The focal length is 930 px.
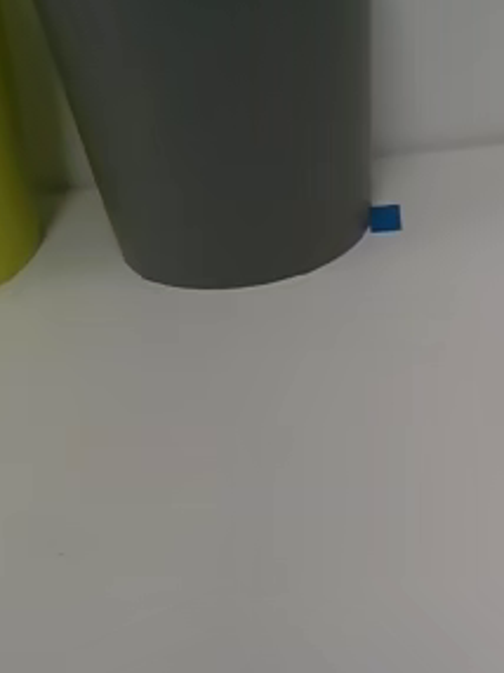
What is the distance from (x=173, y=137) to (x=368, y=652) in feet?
0.901

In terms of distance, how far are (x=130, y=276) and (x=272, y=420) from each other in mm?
178

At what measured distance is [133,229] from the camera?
524 mm

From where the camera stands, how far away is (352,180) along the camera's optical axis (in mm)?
523

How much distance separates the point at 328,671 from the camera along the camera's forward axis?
0.295 m

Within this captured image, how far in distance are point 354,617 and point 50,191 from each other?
0.462m

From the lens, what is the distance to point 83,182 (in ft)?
2.251

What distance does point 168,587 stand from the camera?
0.337 m

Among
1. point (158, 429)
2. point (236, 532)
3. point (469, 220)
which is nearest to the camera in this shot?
point (236, 532)

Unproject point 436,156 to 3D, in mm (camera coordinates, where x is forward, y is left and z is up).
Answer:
(643, -131, 128)

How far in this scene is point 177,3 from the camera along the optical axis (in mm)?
423

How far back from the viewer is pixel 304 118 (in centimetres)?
47.4

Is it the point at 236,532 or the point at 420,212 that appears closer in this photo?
the point at 236,532

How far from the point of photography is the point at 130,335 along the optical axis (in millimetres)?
493

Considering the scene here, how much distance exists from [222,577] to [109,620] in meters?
0.041

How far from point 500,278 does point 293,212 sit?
117mm

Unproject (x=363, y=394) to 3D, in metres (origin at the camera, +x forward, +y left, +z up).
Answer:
(0.418, -0.051, -0.025)

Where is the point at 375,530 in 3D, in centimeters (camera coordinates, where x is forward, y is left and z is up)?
(34.4, -4.6, -7.1)

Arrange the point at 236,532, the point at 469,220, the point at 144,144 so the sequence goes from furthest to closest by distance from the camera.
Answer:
1. the point at 469,220
2. the point at 144,144
3. the point at 236,532

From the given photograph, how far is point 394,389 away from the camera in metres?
0.418

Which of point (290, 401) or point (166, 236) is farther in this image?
point (166, 236)

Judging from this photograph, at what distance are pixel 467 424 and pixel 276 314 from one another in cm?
13.7

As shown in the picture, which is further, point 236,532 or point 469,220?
point 469,220
